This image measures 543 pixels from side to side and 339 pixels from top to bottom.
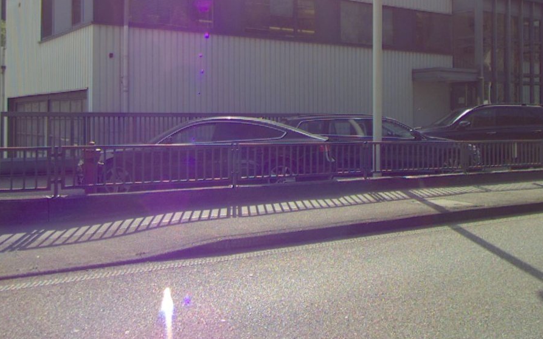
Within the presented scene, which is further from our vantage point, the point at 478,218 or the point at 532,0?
the point at 532,0

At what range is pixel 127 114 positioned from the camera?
1663 centimetres

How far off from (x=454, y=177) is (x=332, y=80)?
399 inches

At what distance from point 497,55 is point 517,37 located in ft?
8.38

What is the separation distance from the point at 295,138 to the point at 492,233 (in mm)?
3239

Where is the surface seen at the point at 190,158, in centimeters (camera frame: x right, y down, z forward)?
(-139, -18, 1014)

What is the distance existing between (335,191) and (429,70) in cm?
1486

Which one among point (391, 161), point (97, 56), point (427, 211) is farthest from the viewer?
point (97, 56)

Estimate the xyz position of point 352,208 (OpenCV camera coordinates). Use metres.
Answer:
(1.02, 0.46, 8.02)

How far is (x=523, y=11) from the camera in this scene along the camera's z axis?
2621 centimetres

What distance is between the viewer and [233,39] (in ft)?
61.3

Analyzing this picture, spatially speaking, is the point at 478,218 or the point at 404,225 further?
the point at 478,218

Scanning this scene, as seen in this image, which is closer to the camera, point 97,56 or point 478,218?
point 478,218

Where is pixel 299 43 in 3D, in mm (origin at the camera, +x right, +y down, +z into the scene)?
(925, -4136, 20414)

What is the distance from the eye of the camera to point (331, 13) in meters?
21.0

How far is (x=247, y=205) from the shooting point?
8.09 m

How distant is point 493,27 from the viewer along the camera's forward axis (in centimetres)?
2841

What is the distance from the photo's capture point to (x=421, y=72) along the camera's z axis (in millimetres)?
23392

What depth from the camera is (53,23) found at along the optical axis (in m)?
18.4

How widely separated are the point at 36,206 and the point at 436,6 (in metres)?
21.1

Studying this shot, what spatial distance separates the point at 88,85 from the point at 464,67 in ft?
48.9

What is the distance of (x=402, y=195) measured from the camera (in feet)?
30.5

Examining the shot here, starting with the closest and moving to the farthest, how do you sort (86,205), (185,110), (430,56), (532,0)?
(86,205), (185,110), (430,56), (532,0)
